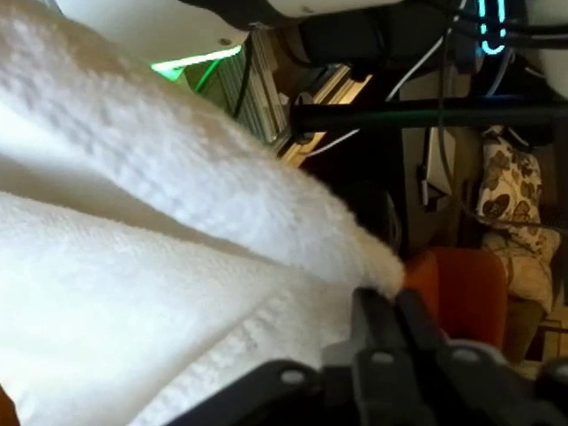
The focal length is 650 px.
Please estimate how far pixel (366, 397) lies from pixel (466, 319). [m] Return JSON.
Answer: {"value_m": 2.562}
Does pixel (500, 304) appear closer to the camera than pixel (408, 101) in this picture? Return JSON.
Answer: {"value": false}
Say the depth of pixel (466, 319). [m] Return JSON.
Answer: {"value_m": 2.539}
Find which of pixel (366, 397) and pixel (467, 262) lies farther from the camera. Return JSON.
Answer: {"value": "pixel (467, 262)"}
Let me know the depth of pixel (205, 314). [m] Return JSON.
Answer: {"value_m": 0.174}
